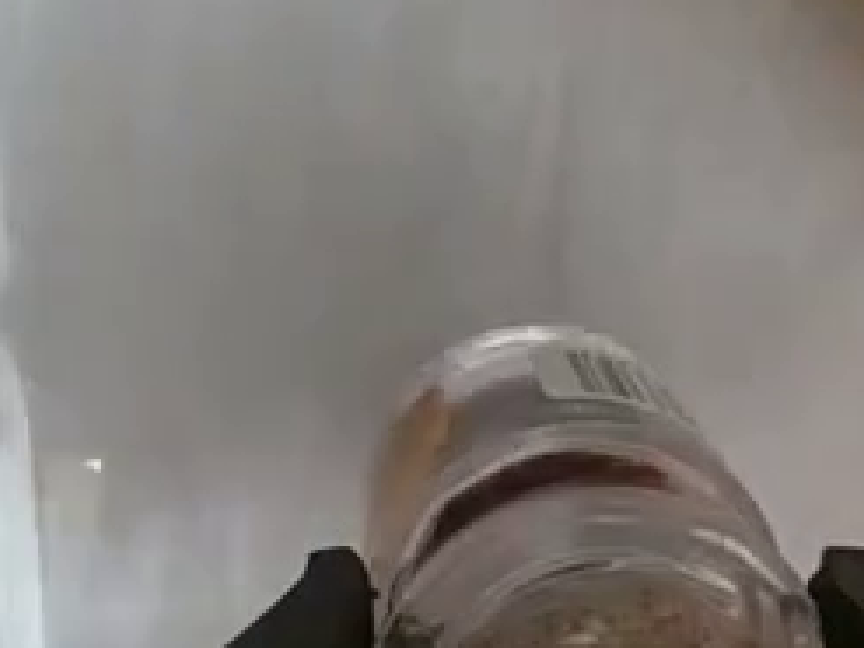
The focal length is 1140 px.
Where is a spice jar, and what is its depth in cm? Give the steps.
Pixel: (599, 646)
Endpoints: (380, 630), (814, 622)
Size in the image = sqrt((814 - 380)^2 + (630 - 622)^2) = 434 px
Physical size ≈ 3.5 cm
Depth = focal length * physical size / size in the image = 1140 * 3.5 / 434 = 9.2 cm
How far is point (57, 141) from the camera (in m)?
0.14
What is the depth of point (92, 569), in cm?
15.2
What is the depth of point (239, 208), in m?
0.14
